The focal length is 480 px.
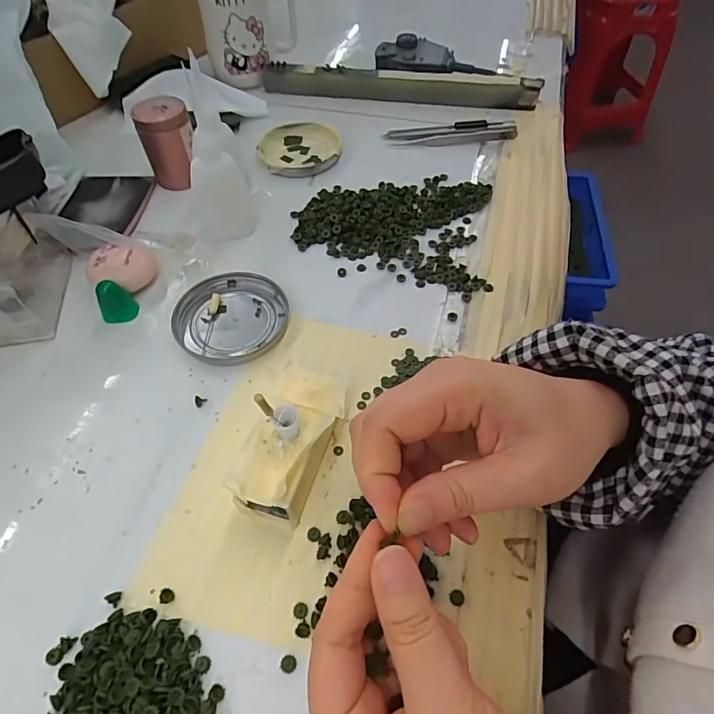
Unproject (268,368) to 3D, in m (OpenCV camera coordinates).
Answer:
(-0.058, 0.007, 0.315)

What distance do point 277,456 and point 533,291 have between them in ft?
0.730

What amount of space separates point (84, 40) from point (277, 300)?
364 millimetres

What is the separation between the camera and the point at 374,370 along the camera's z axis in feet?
1.031

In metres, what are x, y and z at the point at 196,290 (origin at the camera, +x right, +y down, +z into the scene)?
(-0.120, -0.049, 0.354)

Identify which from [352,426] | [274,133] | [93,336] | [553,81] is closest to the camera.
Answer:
[352,426]

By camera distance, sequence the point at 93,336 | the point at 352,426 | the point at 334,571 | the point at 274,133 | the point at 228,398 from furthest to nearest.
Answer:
1. the point at 274,133
2. the point at 93,336
3. the point at 228,398
4. the point at 334,571
5. the point at 352,426

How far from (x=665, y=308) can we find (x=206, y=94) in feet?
5.775

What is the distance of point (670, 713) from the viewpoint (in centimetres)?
20.2

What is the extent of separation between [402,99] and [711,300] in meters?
1.721

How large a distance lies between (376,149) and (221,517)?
0.374 m

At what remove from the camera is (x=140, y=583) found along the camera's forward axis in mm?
241

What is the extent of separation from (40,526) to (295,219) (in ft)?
0.921

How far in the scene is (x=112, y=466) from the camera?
0.919 feet

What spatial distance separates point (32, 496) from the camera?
10.58 inches

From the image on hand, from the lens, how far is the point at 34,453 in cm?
28.5

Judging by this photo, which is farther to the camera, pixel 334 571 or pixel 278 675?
pixel 334 571

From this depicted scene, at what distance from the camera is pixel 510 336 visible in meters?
0.326

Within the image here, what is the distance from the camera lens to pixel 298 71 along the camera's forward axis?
51.8 cm

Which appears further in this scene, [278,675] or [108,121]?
[108,121]

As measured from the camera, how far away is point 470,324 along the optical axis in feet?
1.102

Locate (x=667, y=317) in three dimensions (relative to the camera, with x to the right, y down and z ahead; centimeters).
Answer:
(112.0, -14.3, 171.8)

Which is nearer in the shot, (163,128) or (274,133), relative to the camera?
(163,128)
